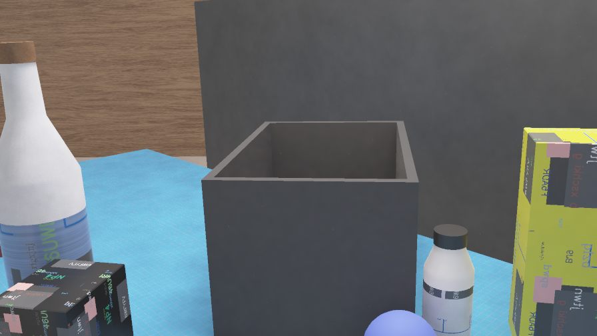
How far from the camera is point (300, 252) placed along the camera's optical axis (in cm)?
50.9

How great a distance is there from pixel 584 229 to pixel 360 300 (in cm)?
20.6

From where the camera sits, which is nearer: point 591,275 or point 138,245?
point 591,275

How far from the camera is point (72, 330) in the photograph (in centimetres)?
38.5

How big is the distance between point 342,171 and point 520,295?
0.337 metres

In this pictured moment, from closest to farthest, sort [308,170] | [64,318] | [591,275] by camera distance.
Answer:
[64,318], [591,275], [308,170]

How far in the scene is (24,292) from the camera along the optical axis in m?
0.407

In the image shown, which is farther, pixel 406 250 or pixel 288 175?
pixel 288 175

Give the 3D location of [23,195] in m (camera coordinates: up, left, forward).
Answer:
(-0.023, 0.231, 0.451)

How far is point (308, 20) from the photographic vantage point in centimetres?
113.9

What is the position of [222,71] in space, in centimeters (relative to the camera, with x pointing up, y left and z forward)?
(25.5, 19.9, 141.1)

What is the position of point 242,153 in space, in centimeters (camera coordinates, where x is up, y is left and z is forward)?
(1.7, 6.4, 62.1)

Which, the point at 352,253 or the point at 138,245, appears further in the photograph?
the point at 138,245

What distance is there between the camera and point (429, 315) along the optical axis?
0.499m

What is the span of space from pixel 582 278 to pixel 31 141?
489mm

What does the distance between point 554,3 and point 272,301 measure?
0.588 metres

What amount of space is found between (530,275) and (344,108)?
680 millimetres

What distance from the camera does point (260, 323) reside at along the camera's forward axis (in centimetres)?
53.5

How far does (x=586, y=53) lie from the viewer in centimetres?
75.1

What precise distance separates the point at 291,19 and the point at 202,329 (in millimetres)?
793

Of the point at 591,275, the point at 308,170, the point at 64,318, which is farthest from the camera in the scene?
the point at 308,170

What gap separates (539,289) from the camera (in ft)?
1.576

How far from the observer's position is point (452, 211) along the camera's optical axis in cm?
96.7
